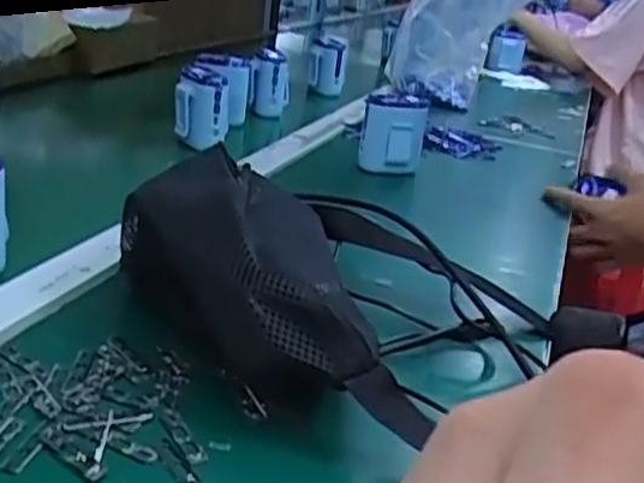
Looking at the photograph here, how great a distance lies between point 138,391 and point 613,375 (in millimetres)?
342

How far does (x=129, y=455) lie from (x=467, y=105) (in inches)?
41.79

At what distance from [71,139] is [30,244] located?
0.176 m

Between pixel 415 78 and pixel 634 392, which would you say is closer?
pixel 634 392

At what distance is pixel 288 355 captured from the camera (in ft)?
1.285

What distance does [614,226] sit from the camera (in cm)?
78.9

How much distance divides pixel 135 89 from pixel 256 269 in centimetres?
93.4

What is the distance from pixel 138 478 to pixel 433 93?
1.094m

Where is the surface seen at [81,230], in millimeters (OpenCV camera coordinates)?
(-393, -19, 1261)

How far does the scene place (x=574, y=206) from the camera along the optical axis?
81.7 centimetres

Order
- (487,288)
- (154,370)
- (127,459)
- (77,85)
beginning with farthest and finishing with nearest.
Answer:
(77,85)
(487,288)
(154,370)
(127,459)

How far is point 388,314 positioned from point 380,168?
35.7 cm

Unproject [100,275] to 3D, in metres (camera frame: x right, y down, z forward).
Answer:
(-0.154, 0.024, 0.536)

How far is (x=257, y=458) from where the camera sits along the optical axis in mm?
384

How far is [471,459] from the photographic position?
111 mm

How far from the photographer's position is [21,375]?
415 mm

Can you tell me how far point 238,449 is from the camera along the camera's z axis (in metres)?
0.384

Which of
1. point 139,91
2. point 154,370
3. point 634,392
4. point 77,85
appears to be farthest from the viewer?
point 139,91

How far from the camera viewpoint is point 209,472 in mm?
364

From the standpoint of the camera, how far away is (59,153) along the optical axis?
1.191m

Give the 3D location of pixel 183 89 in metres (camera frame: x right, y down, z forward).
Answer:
(-0.156, -0.170, 0.869)
